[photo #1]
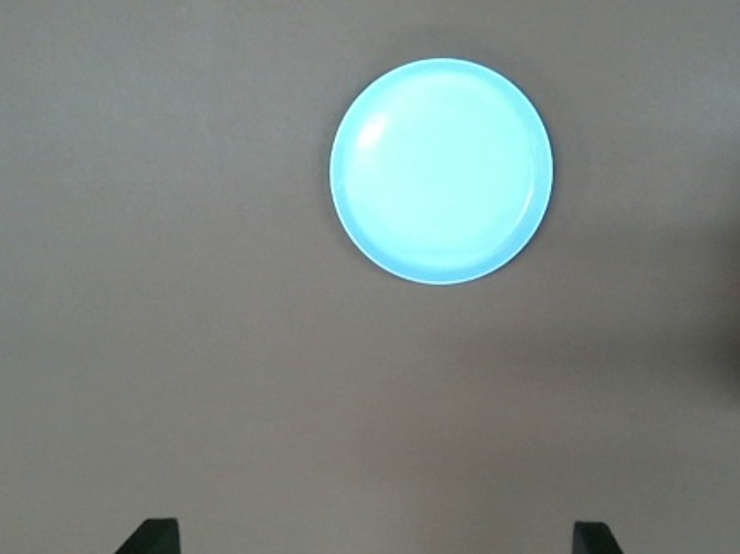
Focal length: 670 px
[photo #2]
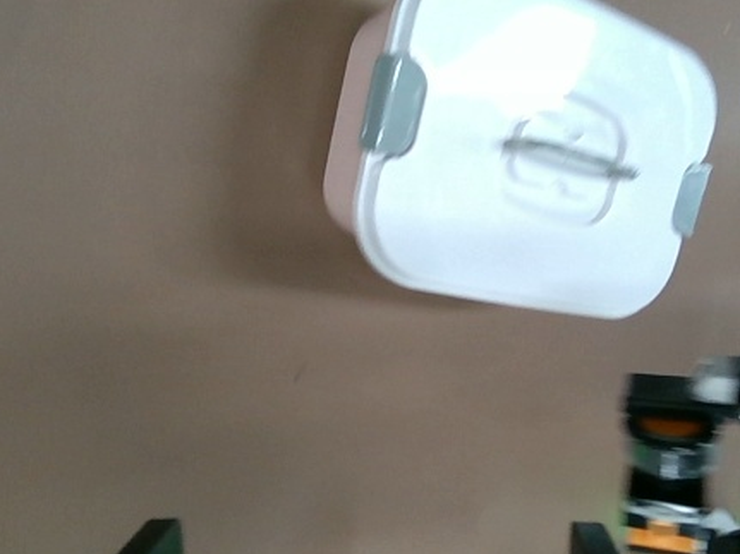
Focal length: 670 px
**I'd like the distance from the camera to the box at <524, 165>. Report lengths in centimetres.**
50.1

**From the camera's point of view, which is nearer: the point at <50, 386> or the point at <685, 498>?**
point at <685, 498>

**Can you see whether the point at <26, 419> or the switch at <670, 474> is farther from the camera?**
point at <26, 419>

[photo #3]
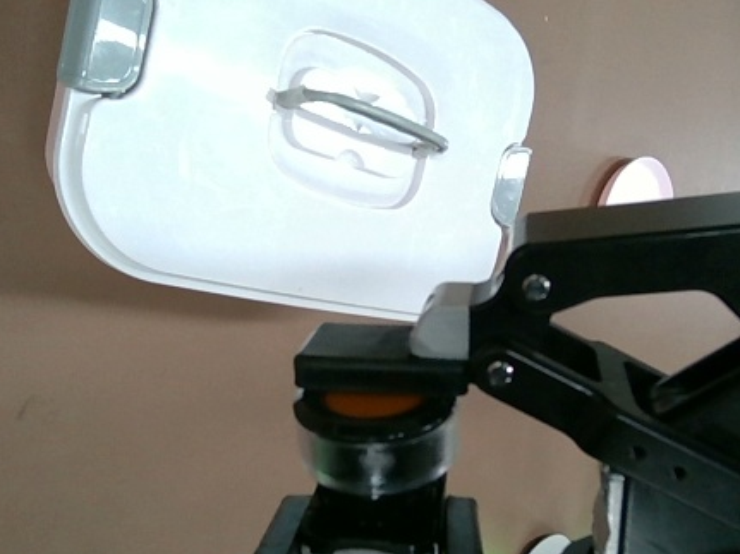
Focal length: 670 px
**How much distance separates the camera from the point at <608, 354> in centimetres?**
15.6

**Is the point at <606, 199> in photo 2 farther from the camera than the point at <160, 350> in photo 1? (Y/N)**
N

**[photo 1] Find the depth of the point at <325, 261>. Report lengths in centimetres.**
59.5

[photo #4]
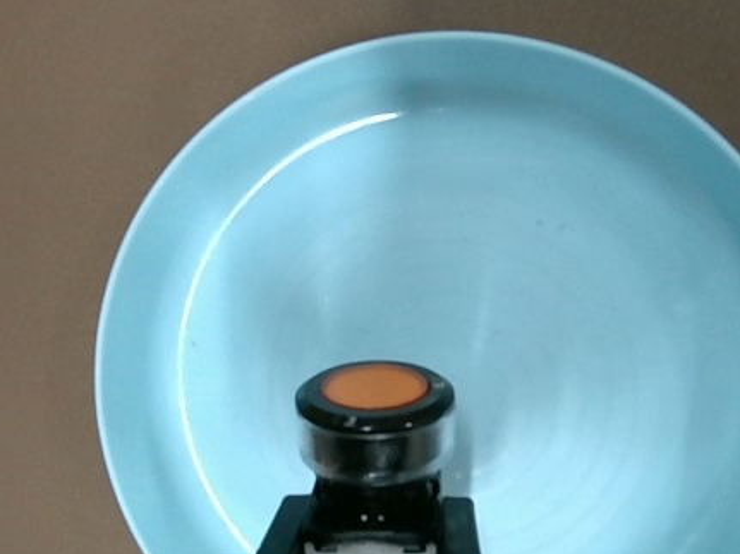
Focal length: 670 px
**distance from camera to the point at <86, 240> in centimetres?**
19.7

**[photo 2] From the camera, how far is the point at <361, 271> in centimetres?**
63.4

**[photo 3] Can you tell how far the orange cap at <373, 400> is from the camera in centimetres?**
13.6

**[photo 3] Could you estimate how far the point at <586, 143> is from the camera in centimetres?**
81.9

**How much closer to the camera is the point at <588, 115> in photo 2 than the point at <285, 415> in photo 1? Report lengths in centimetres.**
10.6

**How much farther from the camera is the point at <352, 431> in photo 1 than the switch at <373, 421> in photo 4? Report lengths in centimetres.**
48.3

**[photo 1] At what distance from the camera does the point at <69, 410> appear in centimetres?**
64.3

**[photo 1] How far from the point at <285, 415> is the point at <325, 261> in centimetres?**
15.2

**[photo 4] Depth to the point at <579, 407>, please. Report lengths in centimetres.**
17.1

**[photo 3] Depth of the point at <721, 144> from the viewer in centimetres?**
103.9

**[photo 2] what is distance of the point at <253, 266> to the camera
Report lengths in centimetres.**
59.0

